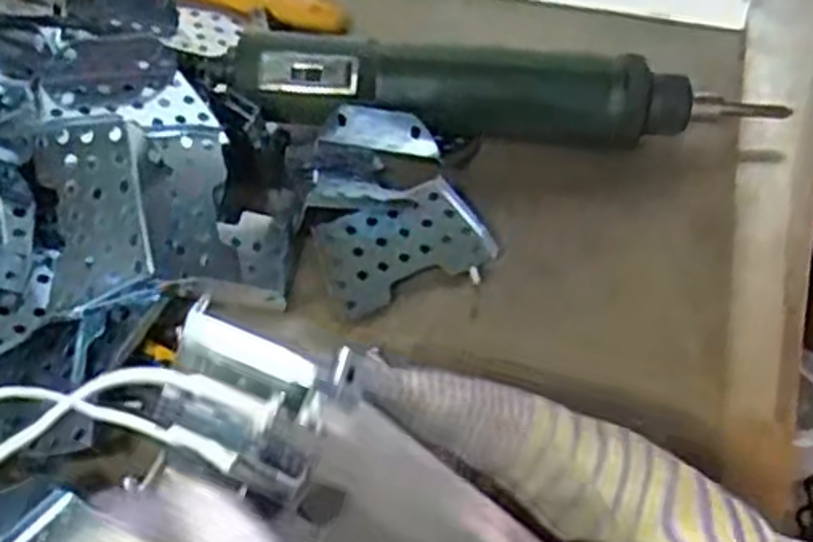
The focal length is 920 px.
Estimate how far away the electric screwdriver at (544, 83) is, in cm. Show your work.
Opposite edges: (224, 75), (793, 111)
True size across the view ≈ 25.9 cm
Apparent size = √((793 − 224)² + (111 − 75)²) = 570 px
Depth = focal length × true size / apparent size = 920 × 25.9 / 570 = 41.8 cm
